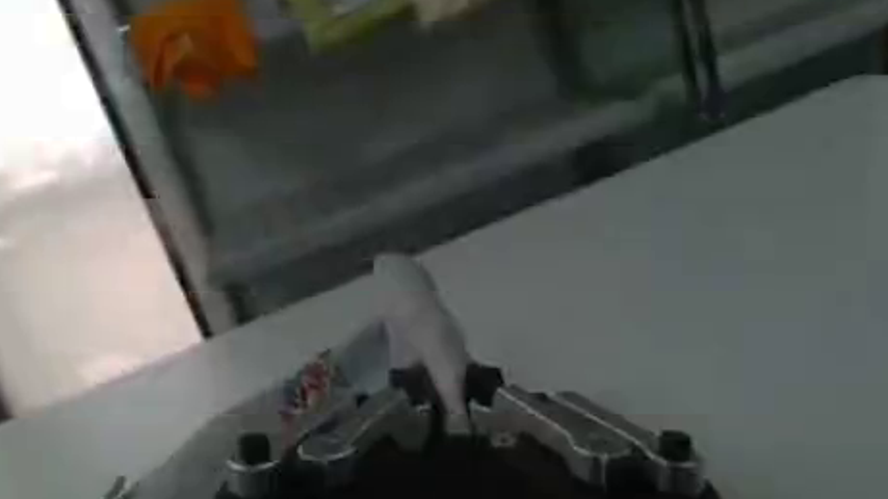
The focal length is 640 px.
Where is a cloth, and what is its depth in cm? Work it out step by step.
Location: (193, 37)
Endpoints: (143, 67), (248, 25)
Size in pixels = sqrt((248 - 143)^2 + (67 - 25)^2) = 113 px
Physical size: about 18.0 cm
Depth = focal length * physical size / size in pixels = 640 * 18.0 / 113 = 101.9 cm
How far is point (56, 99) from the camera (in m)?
1.50
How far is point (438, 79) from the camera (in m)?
1.51
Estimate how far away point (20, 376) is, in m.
1.63
